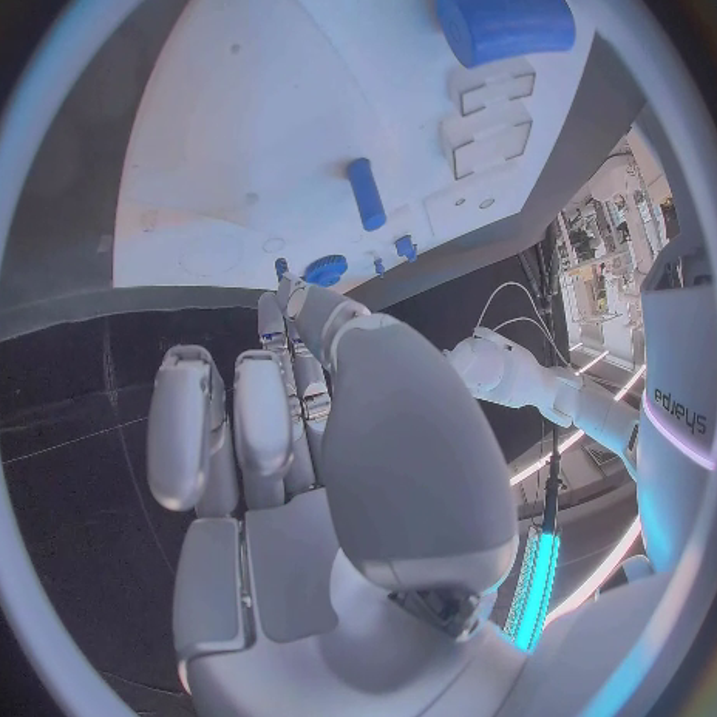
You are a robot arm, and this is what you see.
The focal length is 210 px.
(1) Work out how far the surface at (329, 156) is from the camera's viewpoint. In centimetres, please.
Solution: Approximately 11.5 centimetres
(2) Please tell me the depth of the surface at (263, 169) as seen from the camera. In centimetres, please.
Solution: Approximately 10.4 centimetres
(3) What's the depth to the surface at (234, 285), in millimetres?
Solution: Approximately 235 millimetres
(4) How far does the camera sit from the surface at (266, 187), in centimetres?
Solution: Approximately 11.9 centimetres
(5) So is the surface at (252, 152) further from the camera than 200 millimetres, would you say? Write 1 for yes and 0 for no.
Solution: 0
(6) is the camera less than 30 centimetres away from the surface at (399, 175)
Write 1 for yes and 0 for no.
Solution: 1
